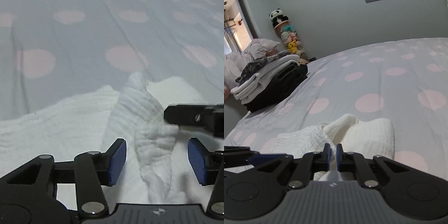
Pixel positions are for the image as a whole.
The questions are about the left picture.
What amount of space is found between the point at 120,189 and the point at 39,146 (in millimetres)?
93

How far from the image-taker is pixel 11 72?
11.44 inches

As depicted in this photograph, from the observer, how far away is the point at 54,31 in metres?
0.379

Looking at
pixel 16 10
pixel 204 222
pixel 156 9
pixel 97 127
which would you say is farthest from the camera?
pixel 156 9

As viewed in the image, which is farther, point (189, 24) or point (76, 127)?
point (189, 24)

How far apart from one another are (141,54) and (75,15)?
0.609ft

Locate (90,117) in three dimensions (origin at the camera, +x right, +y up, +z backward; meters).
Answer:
(-0.023, -0.006, -0.241)

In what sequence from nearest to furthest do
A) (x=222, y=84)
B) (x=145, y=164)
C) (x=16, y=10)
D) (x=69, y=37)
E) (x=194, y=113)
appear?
(x=194, y=113), (x=145, y=164), (x=222, y=84), (x=69, y=37), (x=16, y=10)

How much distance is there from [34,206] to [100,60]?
285mm

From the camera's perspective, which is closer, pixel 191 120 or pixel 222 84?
pixel 191 120

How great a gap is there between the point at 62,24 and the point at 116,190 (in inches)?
13.29

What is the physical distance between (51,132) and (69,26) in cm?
24.8

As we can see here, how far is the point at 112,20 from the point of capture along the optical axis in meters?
0.437

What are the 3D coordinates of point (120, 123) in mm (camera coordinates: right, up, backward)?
(7, -10, -206)

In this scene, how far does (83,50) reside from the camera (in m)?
0.343

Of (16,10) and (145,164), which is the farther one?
(16,10)

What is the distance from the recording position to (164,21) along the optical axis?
472 mm

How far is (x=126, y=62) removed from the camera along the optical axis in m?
0.335

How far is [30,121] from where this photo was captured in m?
0.234

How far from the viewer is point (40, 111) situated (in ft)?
0.796

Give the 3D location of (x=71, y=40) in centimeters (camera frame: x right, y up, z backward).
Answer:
(-7.2, 11.8, -36.0)

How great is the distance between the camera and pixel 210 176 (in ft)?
0.301

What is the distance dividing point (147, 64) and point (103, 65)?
0.069 metres
